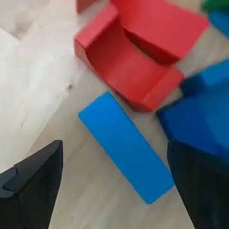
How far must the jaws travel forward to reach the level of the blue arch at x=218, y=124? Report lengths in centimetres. around 2.7 centimetres
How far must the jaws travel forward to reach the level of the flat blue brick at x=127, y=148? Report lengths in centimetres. around 1.5 centimetres
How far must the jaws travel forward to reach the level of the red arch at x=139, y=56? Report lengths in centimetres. around 3.7 centimetres
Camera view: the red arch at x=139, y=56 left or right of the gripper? right
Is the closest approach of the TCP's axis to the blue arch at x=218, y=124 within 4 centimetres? no
